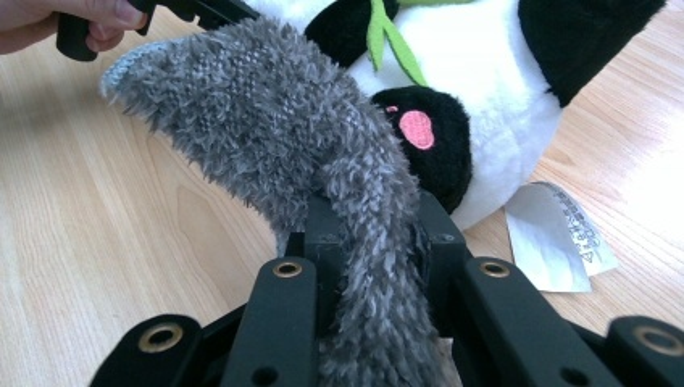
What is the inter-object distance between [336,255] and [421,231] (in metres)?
0.021

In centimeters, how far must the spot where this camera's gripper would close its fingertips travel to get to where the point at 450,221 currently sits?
3.4

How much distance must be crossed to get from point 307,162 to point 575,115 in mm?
251

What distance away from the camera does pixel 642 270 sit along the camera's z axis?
19.7 centimetres

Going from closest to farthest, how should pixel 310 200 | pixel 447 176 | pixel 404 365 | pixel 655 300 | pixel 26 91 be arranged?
1. pixel 404 365
2. pixel 310 200
3. pixel 447 176
4. pixel 655 300
5. pixel 26 91

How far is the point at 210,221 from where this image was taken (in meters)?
0.222

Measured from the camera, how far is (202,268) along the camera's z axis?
206mm

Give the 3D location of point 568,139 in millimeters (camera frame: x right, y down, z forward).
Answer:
(162, -38, 248)

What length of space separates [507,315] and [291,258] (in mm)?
42

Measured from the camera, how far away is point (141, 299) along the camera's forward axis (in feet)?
0.648

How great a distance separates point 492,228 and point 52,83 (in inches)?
14.50

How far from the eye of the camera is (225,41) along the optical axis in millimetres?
101

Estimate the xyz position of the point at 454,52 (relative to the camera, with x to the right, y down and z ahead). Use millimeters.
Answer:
(47, -59, 146)

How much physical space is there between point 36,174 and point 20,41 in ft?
0.291

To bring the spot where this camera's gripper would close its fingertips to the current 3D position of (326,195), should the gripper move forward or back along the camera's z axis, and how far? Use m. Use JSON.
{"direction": "back", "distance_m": 0.020}

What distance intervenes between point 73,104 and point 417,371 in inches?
13.18

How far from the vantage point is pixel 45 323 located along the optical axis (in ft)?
0.630

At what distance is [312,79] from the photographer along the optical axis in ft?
0.320

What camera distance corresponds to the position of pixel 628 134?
24.9 cm

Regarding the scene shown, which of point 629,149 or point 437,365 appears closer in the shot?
point 437,365

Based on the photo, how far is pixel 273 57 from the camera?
0.100m

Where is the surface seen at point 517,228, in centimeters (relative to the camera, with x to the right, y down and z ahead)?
(10.7, 2.1, 21.3)

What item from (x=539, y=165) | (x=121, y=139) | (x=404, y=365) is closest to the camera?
(x=404, y=365)

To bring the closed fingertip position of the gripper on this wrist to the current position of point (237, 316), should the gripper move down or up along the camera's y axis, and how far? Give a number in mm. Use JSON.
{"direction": "down", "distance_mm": 18}

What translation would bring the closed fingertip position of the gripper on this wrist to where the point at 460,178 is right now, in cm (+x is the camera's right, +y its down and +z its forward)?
(3.8, -1.2, 2.5)

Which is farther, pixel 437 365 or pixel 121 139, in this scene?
pixel 121 139

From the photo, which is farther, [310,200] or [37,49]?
[37,49]
